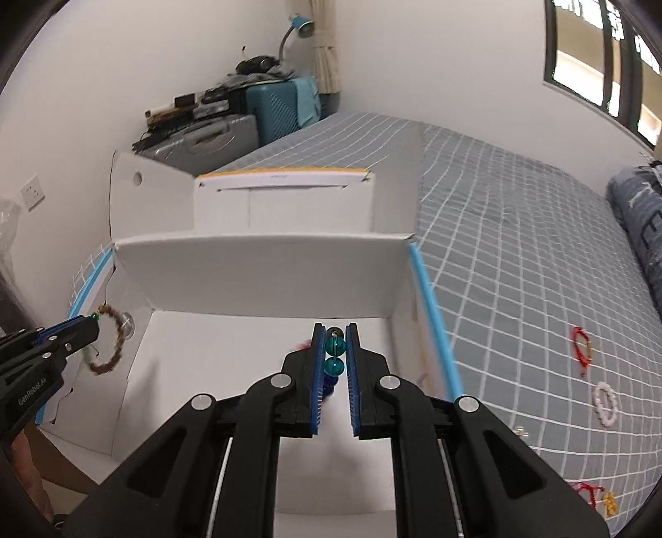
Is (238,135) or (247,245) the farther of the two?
(238,135)

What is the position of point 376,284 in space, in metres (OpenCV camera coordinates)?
(0.040, 0.015, 0.259)

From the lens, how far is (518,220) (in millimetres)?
529

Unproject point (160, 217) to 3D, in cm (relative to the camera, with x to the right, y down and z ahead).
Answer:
(-26.9, -7.8, 31.2)

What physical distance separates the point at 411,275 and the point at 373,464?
17.8 cm

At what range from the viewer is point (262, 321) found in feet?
0.956

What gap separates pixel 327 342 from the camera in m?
0.112

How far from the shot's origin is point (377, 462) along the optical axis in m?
0.181

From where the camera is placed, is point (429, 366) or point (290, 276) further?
point (290, 276)

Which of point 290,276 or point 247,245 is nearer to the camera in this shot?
point 247,245

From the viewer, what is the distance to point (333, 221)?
0.440 m

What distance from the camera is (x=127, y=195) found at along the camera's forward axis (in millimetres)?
232

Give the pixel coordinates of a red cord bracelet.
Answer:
(581, 350)

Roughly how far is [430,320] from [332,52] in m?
1.275

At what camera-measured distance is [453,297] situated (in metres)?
0.331

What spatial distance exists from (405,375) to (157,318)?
1.045 ft

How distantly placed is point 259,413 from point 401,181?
27.4 centimetres

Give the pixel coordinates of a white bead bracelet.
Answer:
[605, 404]

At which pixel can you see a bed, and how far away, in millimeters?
(517, 232), 488 millimeters

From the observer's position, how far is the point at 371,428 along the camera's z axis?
0.065 metres
